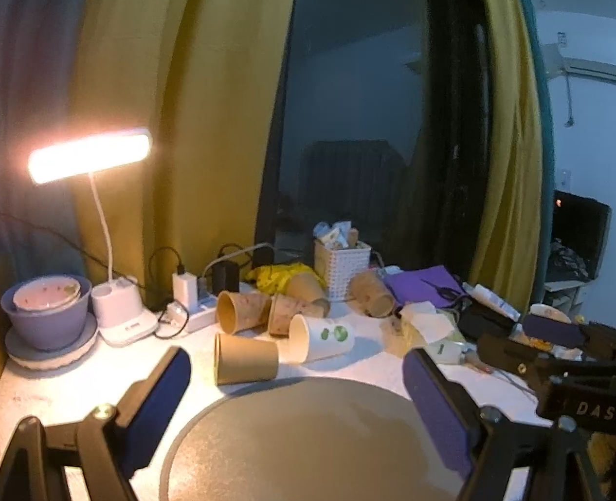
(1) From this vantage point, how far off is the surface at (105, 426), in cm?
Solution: About 5.8cm.
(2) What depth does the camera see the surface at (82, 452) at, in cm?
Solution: About 4.6cm.
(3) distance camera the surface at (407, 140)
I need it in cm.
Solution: About 105.5cm.
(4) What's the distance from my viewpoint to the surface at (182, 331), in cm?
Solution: About 46.3cm.
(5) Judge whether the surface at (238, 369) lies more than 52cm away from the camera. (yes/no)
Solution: No.
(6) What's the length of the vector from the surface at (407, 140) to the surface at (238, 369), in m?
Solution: About 1.031m.
